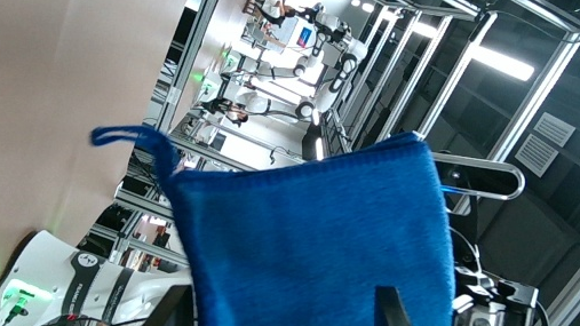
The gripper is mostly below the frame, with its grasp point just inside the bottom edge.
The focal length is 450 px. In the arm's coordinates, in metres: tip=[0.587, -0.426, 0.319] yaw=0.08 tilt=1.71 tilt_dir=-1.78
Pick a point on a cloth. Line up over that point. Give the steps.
Cloth: at (319, 265)
Where the gripper would land: (283, 322)
Offset right in the image ≈ 0.022 m
Offset up in the image ≈ -0.009 m (as if seen from straight overhead; perspective puts the point's pixel above the landing spot)
Image right, in the arm's axes = (cos(yaw), sin(yaw)) = (cos(0.08), sin(0.08)) = (0.997, 0.080)
Image up, in the arm's axes = (-sin(yaw), cos(yaw)) = (-0.080, 0.997)
Move = offset right × image right + offset up × image up = 0.022 × (0.997, 0.080) + (-0.009) × (-0.080, 0.997) = (0.023, -0.007) m
Target = tip + move = (0.587, -0.426) + (0.023, -0.007) = (0.610, -0.433) m
Distance to move = √(0.023² + (-0.007)²) = 0.024 m
Lined up before the move (within 0.02 m)? 0.024 ≥ 0.02, so no
